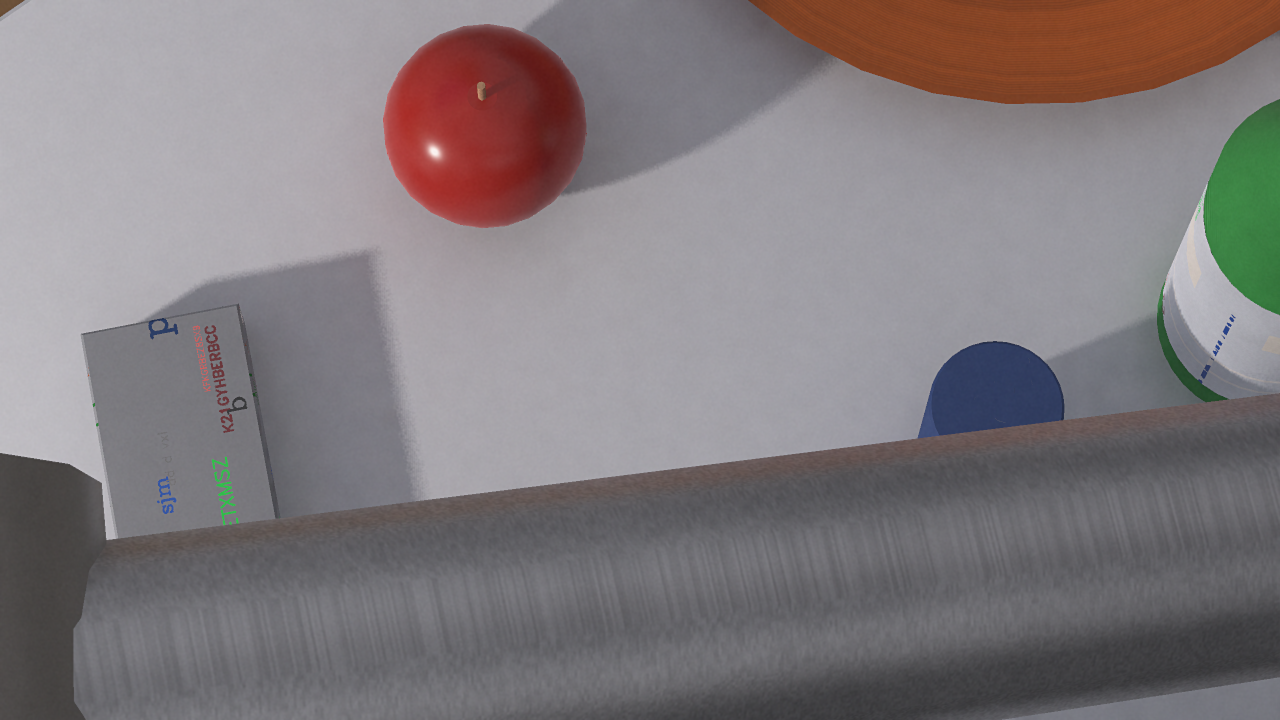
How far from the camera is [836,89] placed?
1367 mm

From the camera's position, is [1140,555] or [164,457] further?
[164,457]

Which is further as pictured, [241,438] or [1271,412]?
[241,438]

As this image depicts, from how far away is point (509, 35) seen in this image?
1319mm

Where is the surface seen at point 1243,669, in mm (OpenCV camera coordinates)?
(145, 74, 1036)

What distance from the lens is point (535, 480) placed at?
1333mm

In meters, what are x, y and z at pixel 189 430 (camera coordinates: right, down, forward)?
(-0.137, 0.021, 1.313)

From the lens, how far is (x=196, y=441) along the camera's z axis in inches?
51.65

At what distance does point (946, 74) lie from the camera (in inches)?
53.00

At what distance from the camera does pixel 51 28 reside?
1.371 m

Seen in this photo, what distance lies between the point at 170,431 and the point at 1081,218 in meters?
0.293

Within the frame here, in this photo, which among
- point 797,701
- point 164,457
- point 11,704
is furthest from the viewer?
point 164,457

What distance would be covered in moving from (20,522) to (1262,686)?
520 mm

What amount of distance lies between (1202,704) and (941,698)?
0.334m

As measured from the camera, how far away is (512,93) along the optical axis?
1.306 metres

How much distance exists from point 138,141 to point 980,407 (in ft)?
0.937

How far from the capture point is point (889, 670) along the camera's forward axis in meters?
0.988

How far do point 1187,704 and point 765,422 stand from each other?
0.512 feet

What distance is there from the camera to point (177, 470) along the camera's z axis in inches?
51.55

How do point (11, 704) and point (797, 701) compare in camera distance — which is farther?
point (797, 701)

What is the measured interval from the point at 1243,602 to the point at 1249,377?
28.5 cm

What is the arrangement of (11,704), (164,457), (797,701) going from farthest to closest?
(164,457) → (797,701) → (11,704)

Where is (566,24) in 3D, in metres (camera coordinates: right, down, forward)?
(-0.023, -0.107, 1.372)
